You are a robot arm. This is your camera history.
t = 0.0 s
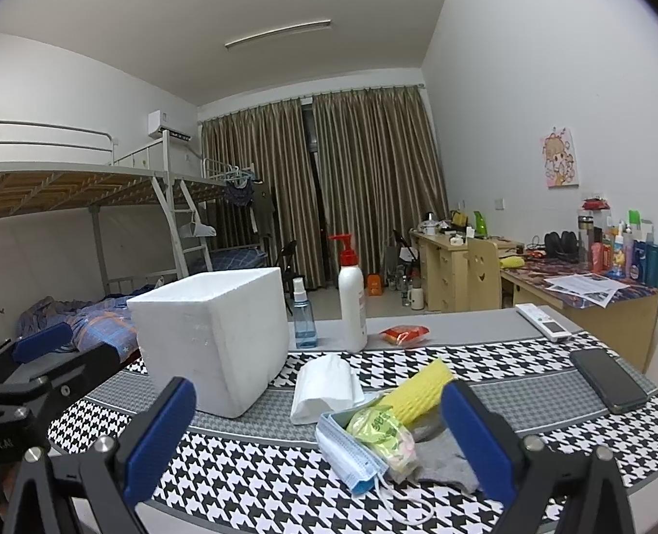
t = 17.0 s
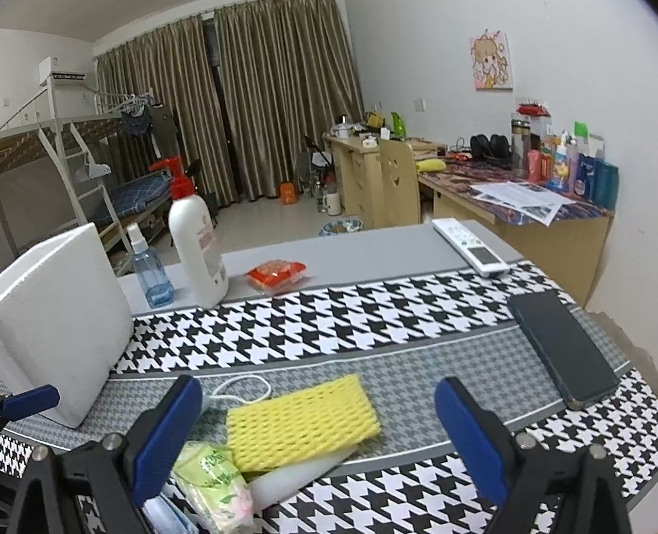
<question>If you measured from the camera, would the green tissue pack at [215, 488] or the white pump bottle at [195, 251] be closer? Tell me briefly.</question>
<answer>The nearer one is the green tissue pack.</answer>
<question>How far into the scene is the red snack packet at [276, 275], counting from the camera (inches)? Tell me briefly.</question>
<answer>About 14.8 in.</answer>
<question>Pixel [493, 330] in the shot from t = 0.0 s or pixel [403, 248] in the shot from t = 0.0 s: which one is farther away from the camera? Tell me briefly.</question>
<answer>Pixel [403, 248] in the shot from t = 0.0 s sits farther back.</answer>
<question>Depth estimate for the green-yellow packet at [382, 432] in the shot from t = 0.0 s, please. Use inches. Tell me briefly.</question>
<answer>Around 9.1 in.</answer>
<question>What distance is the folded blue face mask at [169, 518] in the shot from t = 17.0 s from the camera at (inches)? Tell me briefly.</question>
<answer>I'd say 4.6 in.</answer>
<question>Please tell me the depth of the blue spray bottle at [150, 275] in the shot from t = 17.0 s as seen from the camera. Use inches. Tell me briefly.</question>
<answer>Close to 14.5 in.</answer>
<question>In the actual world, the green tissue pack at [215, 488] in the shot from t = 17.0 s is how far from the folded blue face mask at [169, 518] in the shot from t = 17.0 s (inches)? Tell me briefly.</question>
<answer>Around 1.7 in, point to point.</answer>
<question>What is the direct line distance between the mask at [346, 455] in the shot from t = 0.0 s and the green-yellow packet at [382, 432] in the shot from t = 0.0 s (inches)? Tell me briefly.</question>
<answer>Somewhere around 1.6 in.</answer>
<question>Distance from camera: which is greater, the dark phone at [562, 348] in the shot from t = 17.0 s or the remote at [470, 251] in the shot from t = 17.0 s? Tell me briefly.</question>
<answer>The remote.</answer>
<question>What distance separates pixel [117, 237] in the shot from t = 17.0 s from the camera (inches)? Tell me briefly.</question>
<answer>I'd say 72.6 in.</answer>
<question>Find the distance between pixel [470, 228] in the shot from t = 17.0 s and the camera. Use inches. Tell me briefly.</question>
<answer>19.9 in, roughly.</answer>
